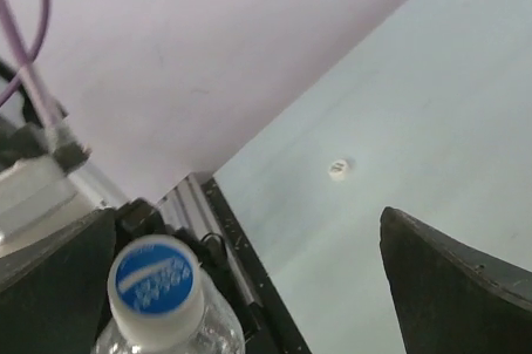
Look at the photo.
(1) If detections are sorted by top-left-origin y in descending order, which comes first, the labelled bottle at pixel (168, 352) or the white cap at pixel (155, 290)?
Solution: the labelled bottle
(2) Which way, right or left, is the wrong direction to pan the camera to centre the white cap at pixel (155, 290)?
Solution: right
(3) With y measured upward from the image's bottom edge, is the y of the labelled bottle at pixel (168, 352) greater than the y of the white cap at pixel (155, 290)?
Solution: no
